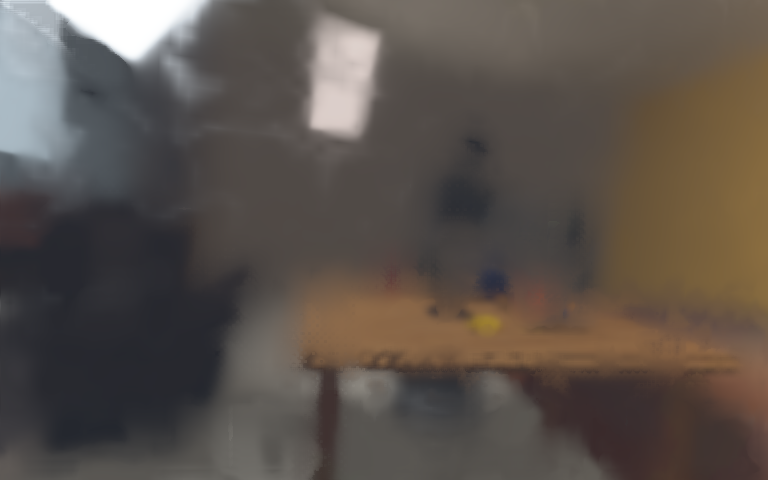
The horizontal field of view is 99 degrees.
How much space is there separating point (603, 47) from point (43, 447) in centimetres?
35.8

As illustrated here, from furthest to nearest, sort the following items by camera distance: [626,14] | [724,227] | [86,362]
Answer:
[724,227]
[626,14]
[86,362]

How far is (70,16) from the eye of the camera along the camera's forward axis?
0.145m

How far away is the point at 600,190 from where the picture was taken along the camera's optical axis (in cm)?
19.5

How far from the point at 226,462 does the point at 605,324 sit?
23.0 cm

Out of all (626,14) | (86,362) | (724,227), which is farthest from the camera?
(724,227)

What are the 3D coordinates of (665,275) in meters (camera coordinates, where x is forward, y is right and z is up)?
(0.207, 0.178, -0.022)

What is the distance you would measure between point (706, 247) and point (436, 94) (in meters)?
0.201

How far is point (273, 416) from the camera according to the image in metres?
0.173

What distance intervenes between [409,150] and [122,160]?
0.137 metres

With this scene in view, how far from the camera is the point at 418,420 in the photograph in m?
0.187

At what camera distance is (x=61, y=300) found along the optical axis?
15.3 centimetres

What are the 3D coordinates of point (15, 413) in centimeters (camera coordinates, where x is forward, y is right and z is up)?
(15.3, -17.2, -8.1)

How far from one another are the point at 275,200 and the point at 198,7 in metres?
0.095

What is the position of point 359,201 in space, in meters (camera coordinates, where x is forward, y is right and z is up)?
(0.172, -0.013, 0.020)

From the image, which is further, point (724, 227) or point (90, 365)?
point (724, 227)

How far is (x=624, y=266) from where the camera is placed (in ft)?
0.662

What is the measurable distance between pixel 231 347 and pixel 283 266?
1.92 inches

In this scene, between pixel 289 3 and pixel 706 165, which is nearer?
pixel 289 3

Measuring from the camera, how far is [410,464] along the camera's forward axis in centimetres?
18.8

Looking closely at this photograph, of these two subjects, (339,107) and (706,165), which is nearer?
(339,107)

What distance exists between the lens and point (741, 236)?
215mm

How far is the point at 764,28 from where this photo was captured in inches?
8.08
